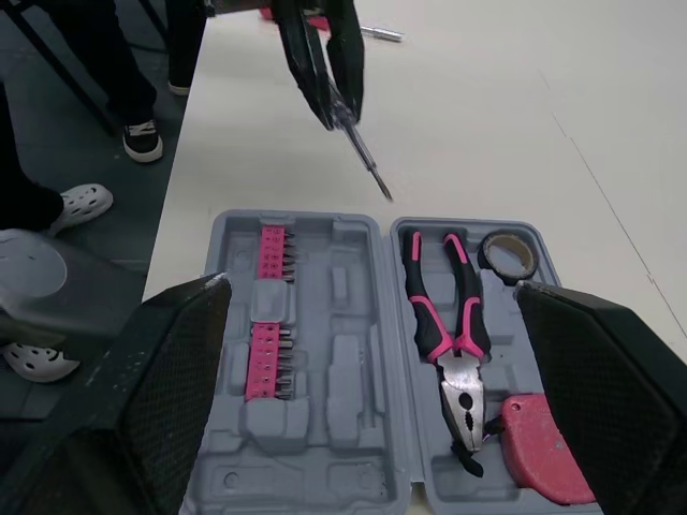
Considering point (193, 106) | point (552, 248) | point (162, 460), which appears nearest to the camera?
point (162, 460)

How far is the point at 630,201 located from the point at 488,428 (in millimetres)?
284

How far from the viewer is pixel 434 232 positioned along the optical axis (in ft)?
1.054

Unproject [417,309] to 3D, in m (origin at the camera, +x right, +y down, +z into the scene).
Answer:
(0.047, 0.031, 0.277)

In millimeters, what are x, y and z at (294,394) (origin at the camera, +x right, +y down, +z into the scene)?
(-29, 77, 243)

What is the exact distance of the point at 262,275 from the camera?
28.1cm

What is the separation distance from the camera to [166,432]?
6.5cm

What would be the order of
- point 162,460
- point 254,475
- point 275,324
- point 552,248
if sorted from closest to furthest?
point 162,460 → point 254,475 → point 275,324 → point 552,248

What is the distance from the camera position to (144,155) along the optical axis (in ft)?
4.170

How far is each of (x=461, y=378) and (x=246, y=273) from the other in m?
0.156

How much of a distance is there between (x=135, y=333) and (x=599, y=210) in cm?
41.2

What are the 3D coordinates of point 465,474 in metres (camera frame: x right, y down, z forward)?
(0.065, 0.116, 0.228)

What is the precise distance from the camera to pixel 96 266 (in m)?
0.398

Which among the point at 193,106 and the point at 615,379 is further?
the point at 193,106

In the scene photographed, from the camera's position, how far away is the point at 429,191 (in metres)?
0.364

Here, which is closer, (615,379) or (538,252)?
(615,379)

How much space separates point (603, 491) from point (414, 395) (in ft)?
0.578

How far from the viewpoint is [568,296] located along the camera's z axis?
8.4 centimetres

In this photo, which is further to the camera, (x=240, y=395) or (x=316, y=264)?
(x=316, y=264)

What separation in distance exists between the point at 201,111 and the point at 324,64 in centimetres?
22.3

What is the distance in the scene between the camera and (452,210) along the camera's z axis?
1.160ft

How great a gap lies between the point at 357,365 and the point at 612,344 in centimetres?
19.3

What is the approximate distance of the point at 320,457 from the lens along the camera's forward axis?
0.744 feet
